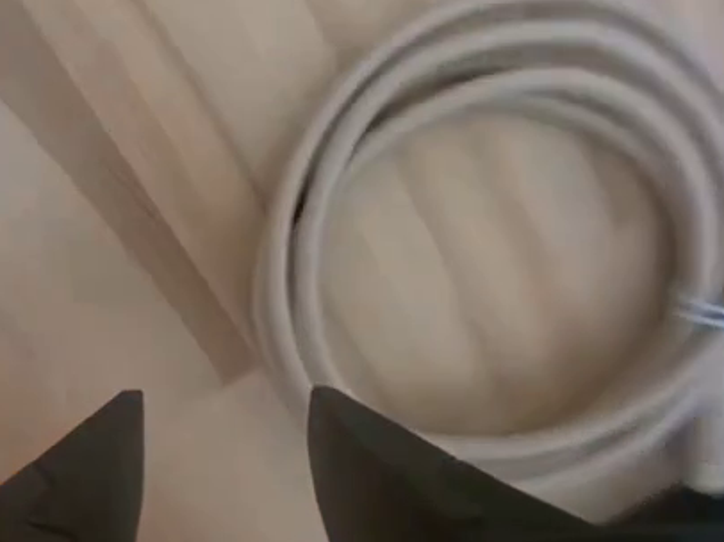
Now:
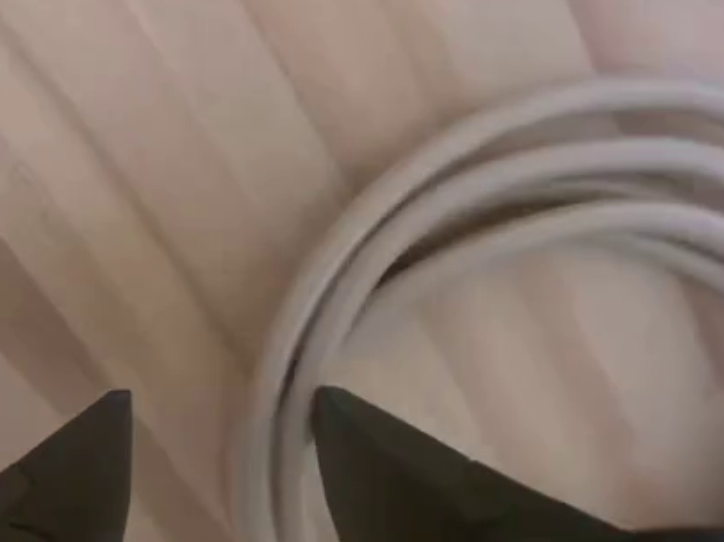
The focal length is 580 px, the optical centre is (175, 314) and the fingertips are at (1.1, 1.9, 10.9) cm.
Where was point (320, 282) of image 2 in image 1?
[321, 130]
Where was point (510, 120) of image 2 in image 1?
[455, 8]
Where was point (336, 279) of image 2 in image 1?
[334, 121]
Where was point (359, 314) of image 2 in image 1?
[350, 151]
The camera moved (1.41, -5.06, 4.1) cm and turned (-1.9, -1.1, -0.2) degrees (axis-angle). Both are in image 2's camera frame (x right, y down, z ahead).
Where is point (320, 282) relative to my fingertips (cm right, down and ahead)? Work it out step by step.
Same point in image 1: (321, 130)
Lens distortion: small
Corrected for the turn = (321, 130) rotated by (1.9, 1.1, 0.2) degrees = (335, 108)
Disparity in y = 108 - 282 = -174 px
Pixels from centre = 108 - 314 = -206 px
Depth = (focal length × move down - pixels from centre × move ahead) / disparity = (580 × (-5.06) - (-206) × 4.1) / (-174) = (-2934.8 - (-844.6)) / (-174) = -2090.2 / (-174) = 12.0 cm
Right of the camera = (x - centre x) × depth / focal length = (320 - 175) × 12.0 / 580 = 3.0 cm
Down from the camera = (y - centre y) × depth / focal length = (282 - 314) × 12.0 / 580 = -0.7 cm
Offset = (right, down, depth) - fingertips = (3.0, -0.7, 12.0) - (1.1, 1.9, 10.9) = (1.9, -2.6, 1.1) cm
Between the fingers? no
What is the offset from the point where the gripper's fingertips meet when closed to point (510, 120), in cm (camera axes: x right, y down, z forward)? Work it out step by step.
Same point in image 1: (455, 8)
Lens distortion: small
Corrected for the turn = (455, 8) rotated by (1.9, 1.1, 0.2) degrees = (475, -19)
Disparity in y = -19 - 120 = -139 px
Pixels from centre = -19 - 314 = -333 px
Depth = (focal length × move down - pixels from centre × move ahead) / disparity = (580 × (-5.06) - (-333) × 4.1) / (-139) = (-2934.8 - (-1365.3)) / (-139) = -1569.5 / (-139) = 11.3 cm
Right of the camera = (x - centre x) × depth / focal length = (510 - 175) × 11.3 / 580 = 6.5 cm
Down from the camera = (y - centre y) × depth / focal length = (120 - 314) × 11.3 / 580 = -3.8 cm
Offset = (right, down, depth) - fingertips = (6.5, -3.8, 11.3) - (1.1, 1.9, 10.9) = (5.4, -5.7, 0.4) cm
Between the fingers? no
